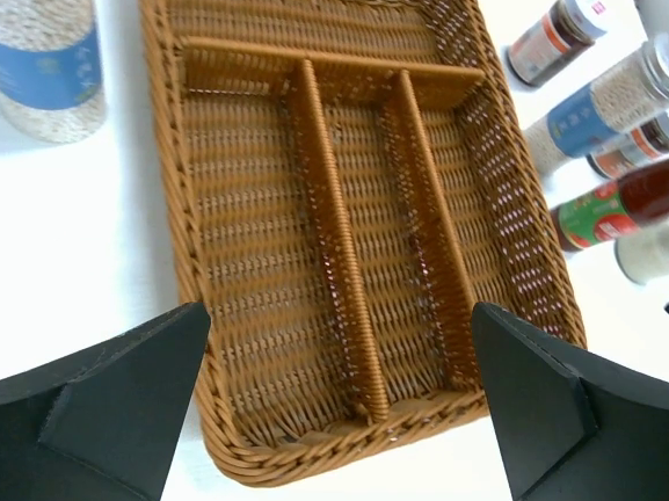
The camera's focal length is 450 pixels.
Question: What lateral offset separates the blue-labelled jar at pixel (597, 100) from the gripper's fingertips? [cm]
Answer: right 22.3

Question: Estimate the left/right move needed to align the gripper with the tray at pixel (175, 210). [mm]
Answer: left 95

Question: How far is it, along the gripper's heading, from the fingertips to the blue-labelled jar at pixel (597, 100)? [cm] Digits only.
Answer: 28.2

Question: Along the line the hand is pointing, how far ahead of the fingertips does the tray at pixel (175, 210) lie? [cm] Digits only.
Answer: 10.2

